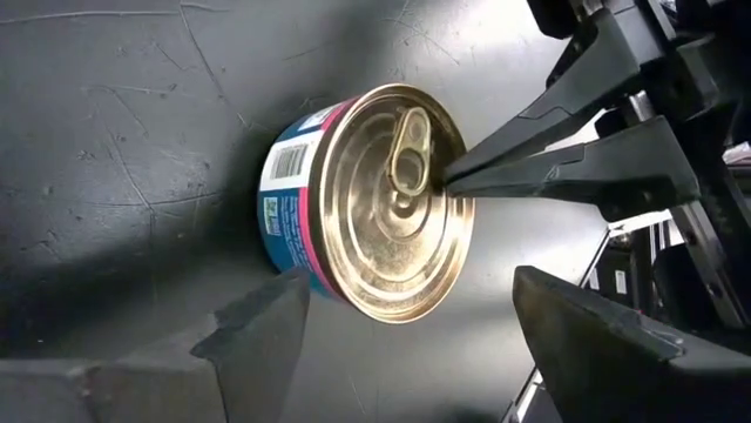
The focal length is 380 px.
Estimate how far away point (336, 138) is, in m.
0.12
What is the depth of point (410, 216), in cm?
14.9
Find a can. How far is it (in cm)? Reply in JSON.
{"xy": [364, 222], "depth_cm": 13.4}
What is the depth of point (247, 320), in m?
0.07
